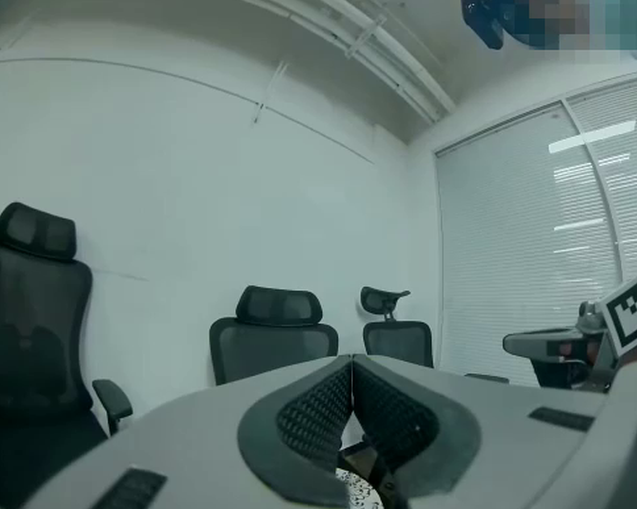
**Give the depth of pixel (352, 74) relative to the camera.**
1.54m.

**Quick one: depth of pixel (523, 346)?**
0.15m.

**What is the distance between the camera and pixel (374, 246)?**
1.30m.

**Pixel (352, 74) and pixel (350, 232): distance?**
1.65m.

**Not the pixel distance, the real one: how far is pixel (523, 346) from pixel (513, 179)?**
1.36m.

**Which is closer to where the photo was taken from, pixel (350, 232) or pixel (432, 382)?**
Pixel (432, 382).

**How far is pixel (317, 116) from where the picture was taken?**
1.24m.

